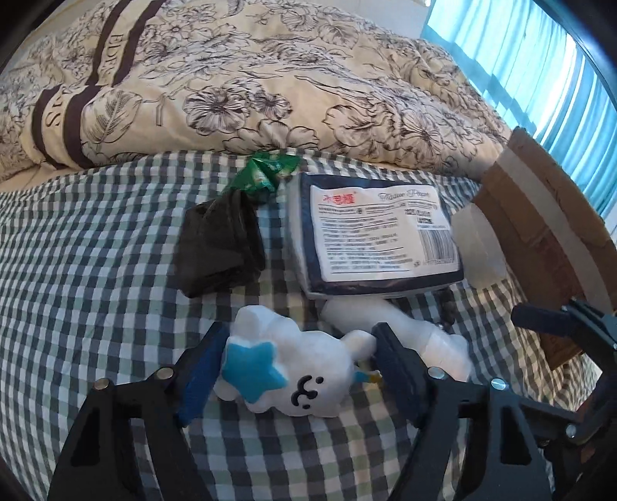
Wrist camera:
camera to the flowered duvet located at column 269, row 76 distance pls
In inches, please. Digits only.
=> 9.1
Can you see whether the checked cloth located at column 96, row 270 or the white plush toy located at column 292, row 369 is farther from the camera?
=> checked cloth
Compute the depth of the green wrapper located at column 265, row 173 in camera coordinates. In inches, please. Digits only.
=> 7.4
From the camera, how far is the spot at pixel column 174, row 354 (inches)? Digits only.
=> 4.6
